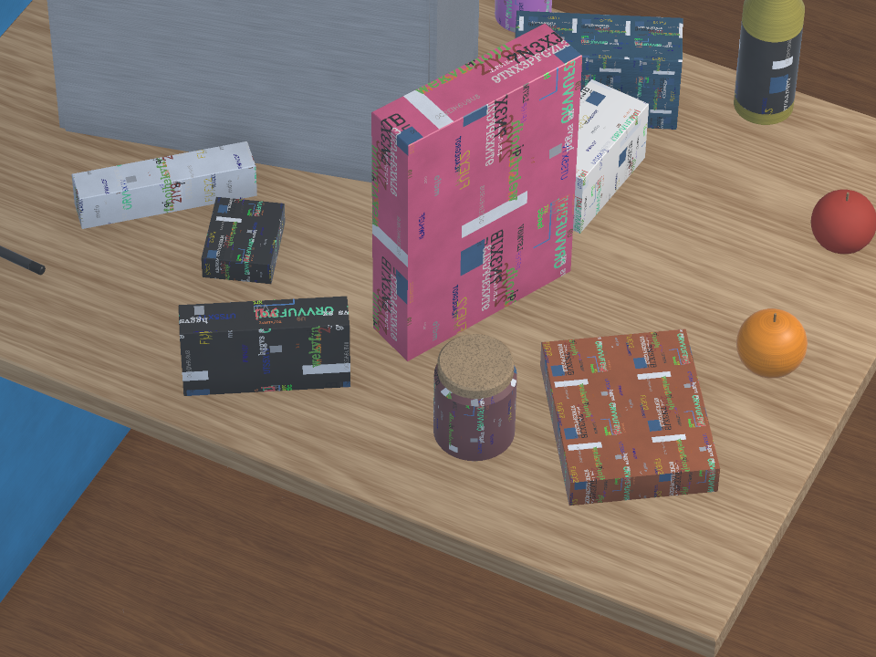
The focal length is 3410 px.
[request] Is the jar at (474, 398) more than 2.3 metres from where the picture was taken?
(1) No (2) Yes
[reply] 2
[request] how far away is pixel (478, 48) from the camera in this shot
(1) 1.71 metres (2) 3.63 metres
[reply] 2
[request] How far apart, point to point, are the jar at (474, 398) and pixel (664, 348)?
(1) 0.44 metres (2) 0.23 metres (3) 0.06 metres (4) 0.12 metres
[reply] 2
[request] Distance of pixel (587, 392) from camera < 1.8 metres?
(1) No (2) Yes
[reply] 1
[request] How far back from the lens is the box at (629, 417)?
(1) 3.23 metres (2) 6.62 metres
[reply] 1
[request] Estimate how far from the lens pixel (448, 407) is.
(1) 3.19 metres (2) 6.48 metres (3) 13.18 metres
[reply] 1
